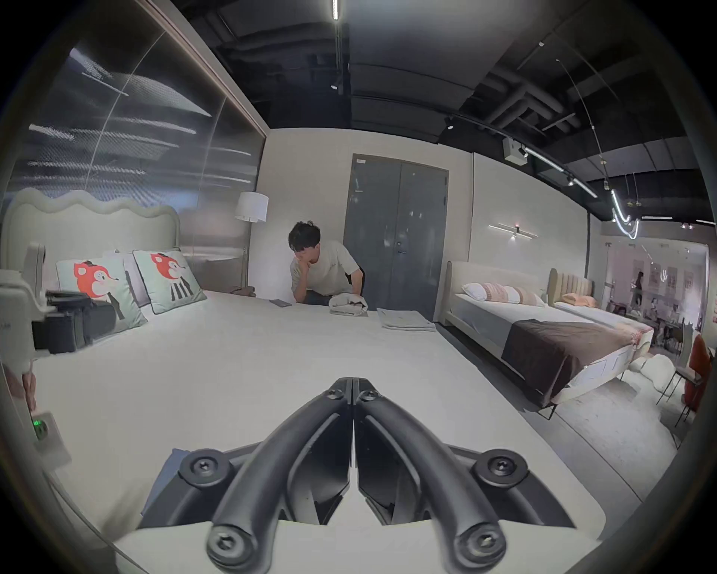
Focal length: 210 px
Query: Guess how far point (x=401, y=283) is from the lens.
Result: 116.5 inches
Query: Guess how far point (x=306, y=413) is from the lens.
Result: 3.1 inches
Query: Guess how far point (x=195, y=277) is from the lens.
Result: 66.8 inches
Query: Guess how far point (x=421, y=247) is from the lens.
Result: 113.7 inches
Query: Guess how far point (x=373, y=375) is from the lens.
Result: 24.2 inches
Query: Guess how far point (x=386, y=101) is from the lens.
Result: 74.0 inches
